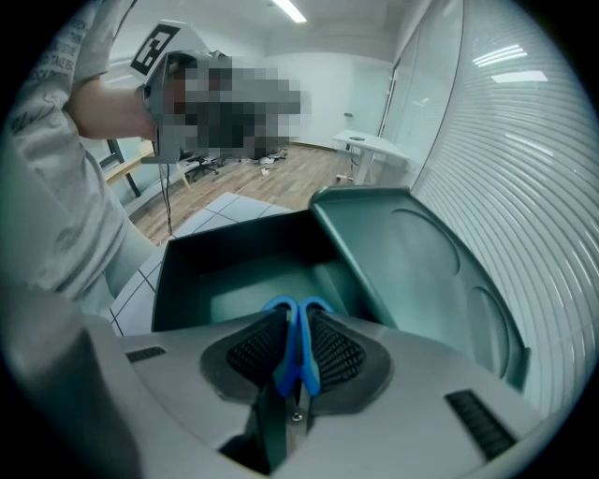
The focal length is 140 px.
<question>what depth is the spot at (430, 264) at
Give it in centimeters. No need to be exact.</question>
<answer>8</answer>
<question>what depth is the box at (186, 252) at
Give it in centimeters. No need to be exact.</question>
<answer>11</answer>
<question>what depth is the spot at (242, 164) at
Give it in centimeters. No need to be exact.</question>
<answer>238</answer>
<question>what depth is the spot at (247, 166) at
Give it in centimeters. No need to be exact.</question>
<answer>233</answer>
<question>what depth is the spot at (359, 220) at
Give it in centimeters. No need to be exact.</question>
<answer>11</answer>
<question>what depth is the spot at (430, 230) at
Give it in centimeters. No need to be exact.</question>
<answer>11</answer>
